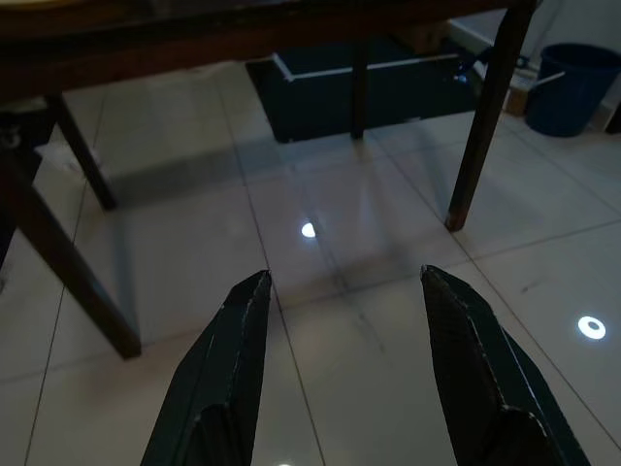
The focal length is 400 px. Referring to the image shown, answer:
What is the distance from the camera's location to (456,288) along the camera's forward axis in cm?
9.4

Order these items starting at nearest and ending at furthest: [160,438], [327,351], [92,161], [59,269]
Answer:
[160,438] < [59,269] < [327,351] < [92,161]

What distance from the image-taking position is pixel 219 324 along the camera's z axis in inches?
3.35

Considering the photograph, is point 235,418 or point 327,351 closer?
point 235,418

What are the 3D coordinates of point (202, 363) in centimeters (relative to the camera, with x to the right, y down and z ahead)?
(-2.2, 2.5, 7.6)

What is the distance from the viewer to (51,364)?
90.0 cm

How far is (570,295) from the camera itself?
3.245 ft

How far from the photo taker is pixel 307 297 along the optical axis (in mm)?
988

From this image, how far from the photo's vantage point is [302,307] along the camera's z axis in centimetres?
97.0

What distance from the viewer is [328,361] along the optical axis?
0.87 metres

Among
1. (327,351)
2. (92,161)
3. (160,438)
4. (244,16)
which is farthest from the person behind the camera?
(92,161)

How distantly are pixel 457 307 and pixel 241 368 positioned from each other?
49 millimetres

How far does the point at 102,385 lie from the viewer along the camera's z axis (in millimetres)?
862

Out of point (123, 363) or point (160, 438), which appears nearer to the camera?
point (160, 438)

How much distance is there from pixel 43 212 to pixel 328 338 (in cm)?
60.8

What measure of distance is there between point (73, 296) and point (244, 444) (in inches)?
31.63

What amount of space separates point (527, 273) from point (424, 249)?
26.9cm

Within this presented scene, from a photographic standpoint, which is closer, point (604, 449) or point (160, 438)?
point (160, 438)

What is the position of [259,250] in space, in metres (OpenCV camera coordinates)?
(-0.155, 0.050, 1.111)

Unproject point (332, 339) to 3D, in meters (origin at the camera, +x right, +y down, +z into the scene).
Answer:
(0.040, 0.243, 0.906)

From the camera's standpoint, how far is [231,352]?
3.05 inches
